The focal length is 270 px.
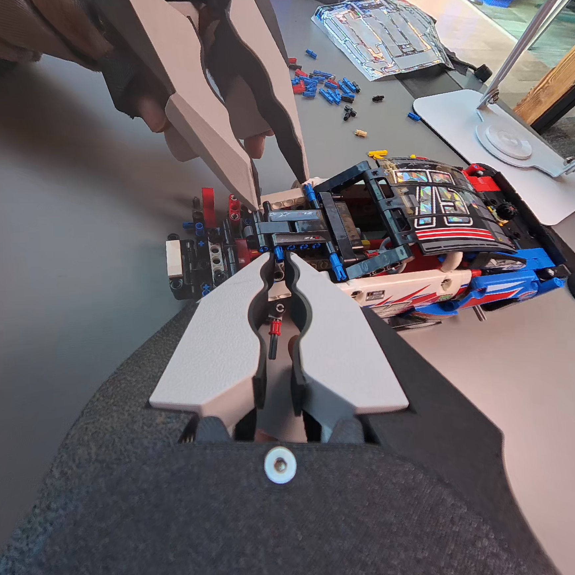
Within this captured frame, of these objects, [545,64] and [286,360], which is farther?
[545,64]

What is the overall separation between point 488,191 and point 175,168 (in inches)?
10.18

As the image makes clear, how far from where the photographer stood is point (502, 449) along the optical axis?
172 mm

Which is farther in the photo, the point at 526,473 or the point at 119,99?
the point at 526,473

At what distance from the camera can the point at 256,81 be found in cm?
15.0

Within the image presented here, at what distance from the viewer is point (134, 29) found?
106mm

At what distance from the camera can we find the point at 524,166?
0.33m

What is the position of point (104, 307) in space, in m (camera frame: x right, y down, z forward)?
(-0.112, 0.012, 0.160)

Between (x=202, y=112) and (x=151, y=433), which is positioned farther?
(x=202, y=112)

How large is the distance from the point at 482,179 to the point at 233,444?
0.890ft

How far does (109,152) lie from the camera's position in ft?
0.69

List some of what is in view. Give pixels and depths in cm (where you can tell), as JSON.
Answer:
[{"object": "shiny sticker sheet", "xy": [380, 37], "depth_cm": 38.4}, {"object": "thin blue pin", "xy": [277, 252]}, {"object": "red collar", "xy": [274, 330], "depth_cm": 15.3}]

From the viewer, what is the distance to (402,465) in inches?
2.02

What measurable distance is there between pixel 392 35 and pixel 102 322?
534 mm

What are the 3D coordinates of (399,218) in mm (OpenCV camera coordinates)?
(64, -40, 153)

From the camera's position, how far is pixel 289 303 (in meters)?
0.15

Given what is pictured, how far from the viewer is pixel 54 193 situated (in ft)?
0.60

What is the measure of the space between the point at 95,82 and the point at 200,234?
0.708ft
